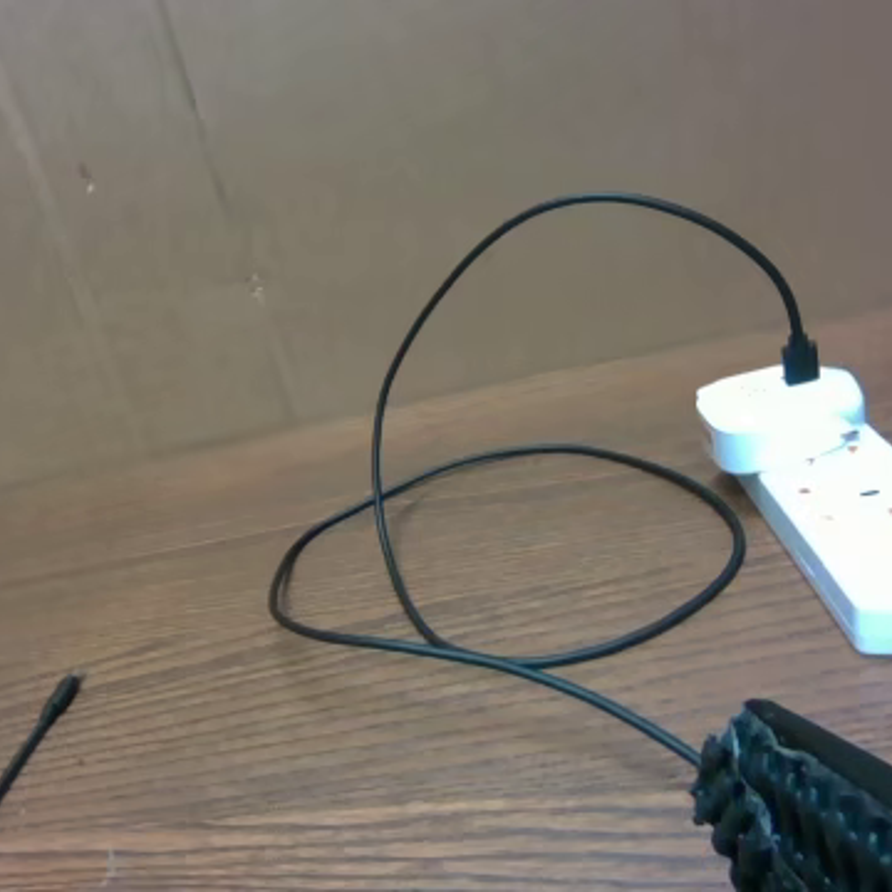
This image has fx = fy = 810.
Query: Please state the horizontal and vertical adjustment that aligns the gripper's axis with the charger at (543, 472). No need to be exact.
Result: 5 inches to the right, 6 inches down
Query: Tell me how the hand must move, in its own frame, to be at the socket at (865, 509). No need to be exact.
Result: 9 inches to the right, 4 inches down, 9 inches forward
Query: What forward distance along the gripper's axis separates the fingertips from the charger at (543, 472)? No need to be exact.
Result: 14 inches
